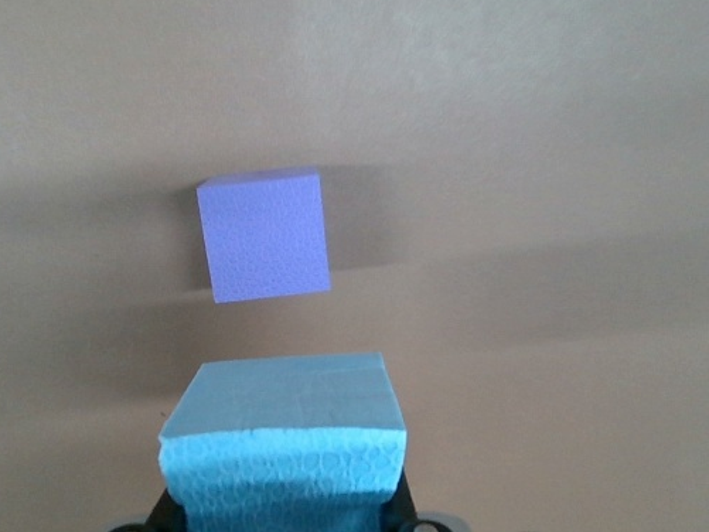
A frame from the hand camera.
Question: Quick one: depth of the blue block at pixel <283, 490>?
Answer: 5.4 inches

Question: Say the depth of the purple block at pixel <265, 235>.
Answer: 10.5 inches

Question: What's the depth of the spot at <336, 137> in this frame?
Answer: 12.6 inches

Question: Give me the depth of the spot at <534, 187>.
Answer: 13.3 inches

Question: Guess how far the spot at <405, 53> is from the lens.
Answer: 12.2 inches

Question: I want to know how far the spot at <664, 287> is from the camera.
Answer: 14.4 inches

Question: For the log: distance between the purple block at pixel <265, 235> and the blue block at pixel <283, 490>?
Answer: 5.9 inches

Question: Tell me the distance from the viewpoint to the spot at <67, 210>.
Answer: 12.4 inches

